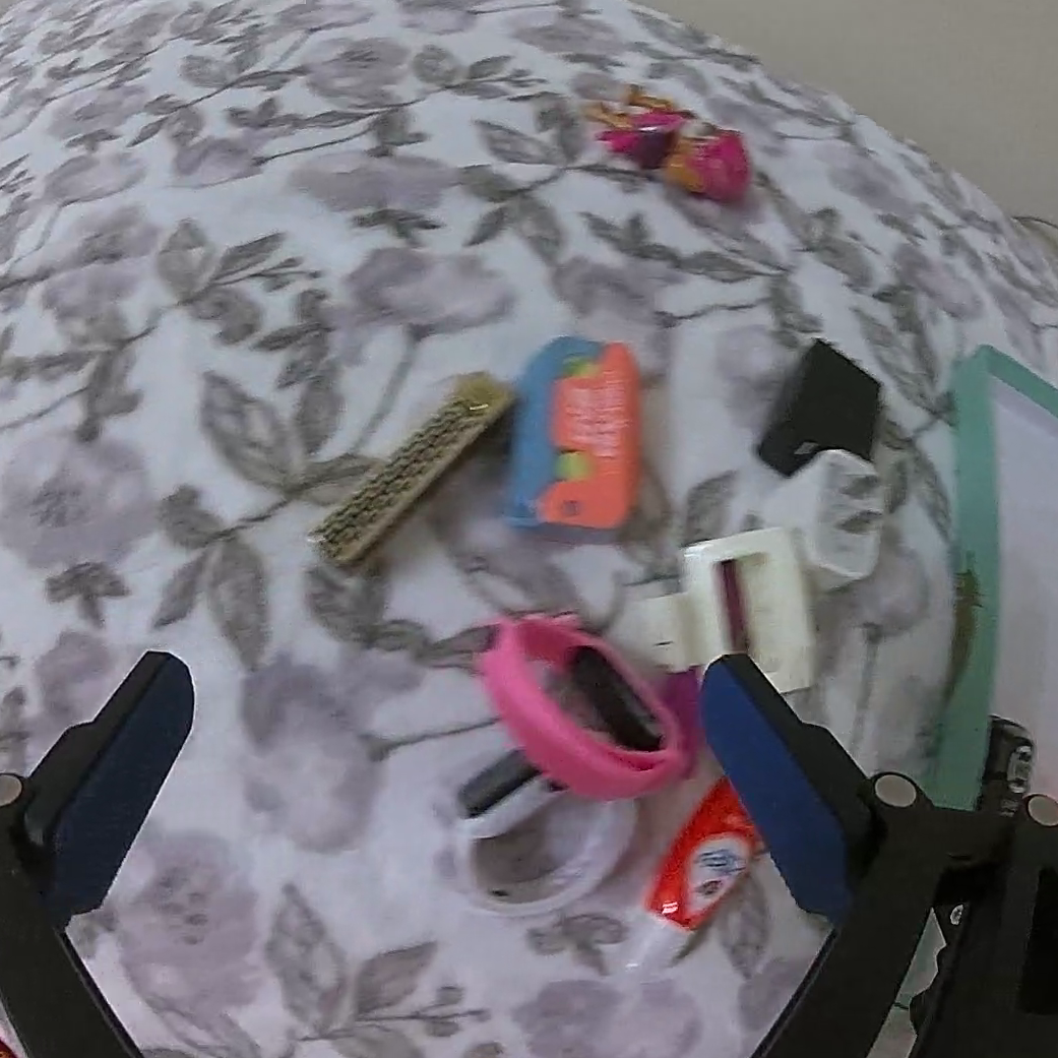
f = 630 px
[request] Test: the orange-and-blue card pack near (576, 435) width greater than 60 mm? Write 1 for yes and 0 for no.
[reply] 0
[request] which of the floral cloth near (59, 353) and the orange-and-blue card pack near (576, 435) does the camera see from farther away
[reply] floral cloth
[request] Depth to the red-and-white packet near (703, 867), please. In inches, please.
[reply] 6.1
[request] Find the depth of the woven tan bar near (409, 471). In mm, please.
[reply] 200
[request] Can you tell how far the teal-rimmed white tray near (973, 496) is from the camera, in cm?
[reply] 20.4
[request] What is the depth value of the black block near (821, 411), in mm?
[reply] 201
